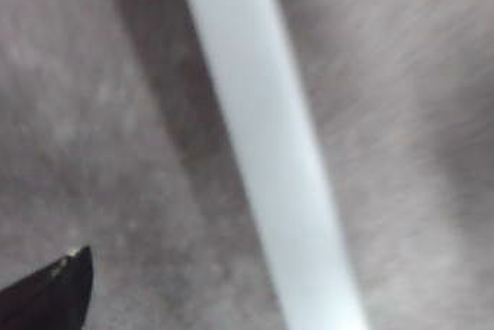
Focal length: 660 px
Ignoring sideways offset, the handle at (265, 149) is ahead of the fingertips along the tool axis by 0.038 m.
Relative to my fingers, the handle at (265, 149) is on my left.
